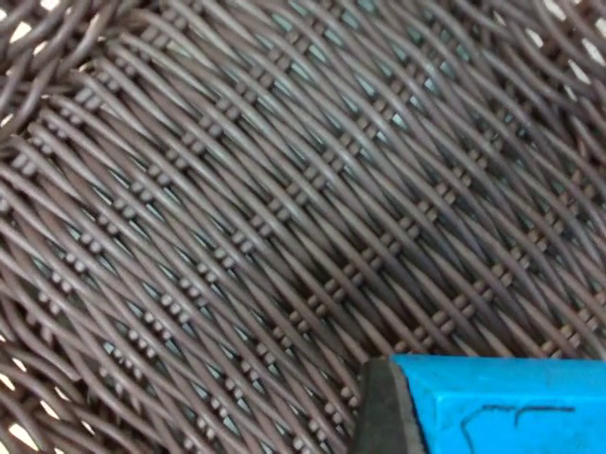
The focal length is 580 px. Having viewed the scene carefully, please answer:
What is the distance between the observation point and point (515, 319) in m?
0.133

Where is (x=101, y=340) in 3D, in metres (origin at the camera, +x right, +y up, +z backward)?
(-0.047, -0.023, -0.137)

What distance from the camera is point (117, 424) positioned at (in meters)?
0.135

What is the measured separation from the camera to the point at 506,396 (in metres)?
0.090

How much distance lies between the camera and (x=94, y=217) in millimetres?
135

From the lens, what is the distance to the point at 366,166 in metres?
0.134

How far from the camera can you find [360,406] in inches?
3.74

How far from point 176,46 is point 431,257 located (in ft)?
0.251

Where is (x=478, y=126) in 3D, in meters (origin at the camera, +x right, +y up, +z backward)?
(0.041, 0.027, -0.134)

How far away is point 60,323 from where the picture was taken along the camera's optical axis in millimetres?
135

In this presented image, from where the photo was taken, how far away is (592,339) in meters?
0.132

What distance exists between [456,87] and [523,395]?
73mm

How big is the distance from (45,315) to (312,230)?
2.53 inches

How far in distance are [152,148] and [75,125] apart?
0.061ft

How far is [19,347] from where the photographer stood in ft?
0.437

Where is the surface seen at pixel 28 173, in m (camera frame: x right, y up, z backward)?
(-0.063, 0.016, -0.134)

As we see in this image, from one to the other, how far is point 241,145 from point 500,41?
0.207 ft

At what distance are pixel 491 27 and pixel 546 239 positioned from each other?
0.162 ft
